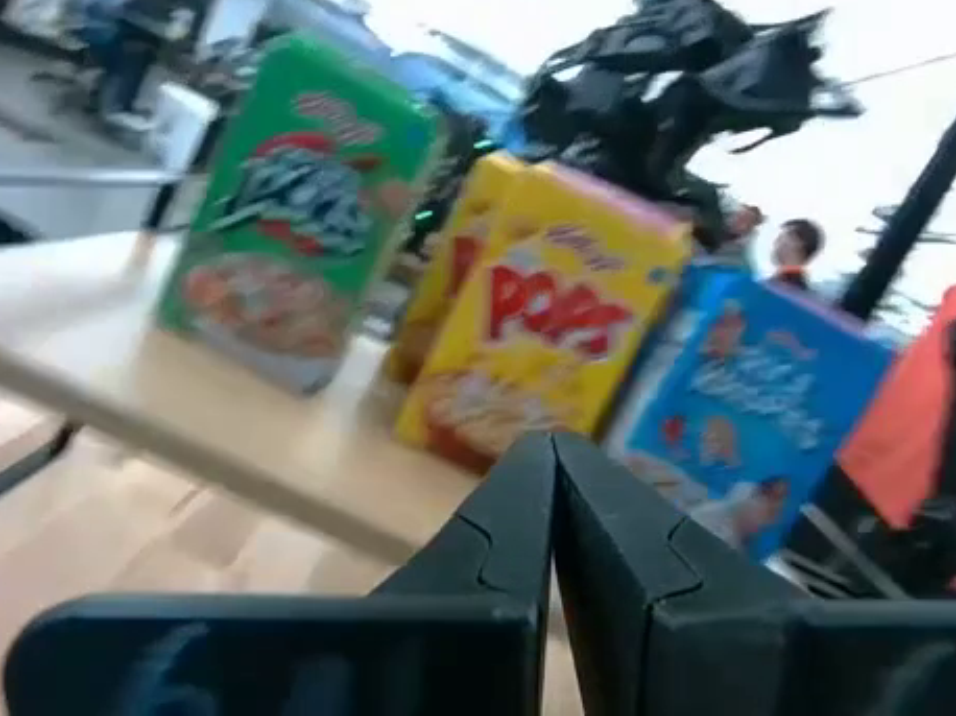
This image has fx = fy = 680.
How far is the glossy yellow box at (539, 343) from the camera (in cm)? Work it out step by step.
Actual span ≈ 12.8 cm
Endpoints: (480, 469), (614, 188)
Span in pixels = √((614 - 480)² + (469 - 188)²) = 311 px
Distance = focal length × actual span / span in pixels = 680 × 12.8 / 311 = 28.0 cm
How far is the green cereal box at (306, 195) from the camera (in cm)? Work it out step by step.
Actual span ≈ 12.6 cm
Endpoints: (230, 355), (367, 71)
Span in pixels = √((367 - 230)² + (355 - 71)²) = 315 px
Distance = focal length × actual span / span in pixels = 680 × 12.6 / 315 = 27.2 cm
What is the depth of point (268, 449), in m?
0.23
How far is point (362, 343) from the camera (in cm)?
37.6
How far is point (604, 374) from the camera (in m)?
0.28
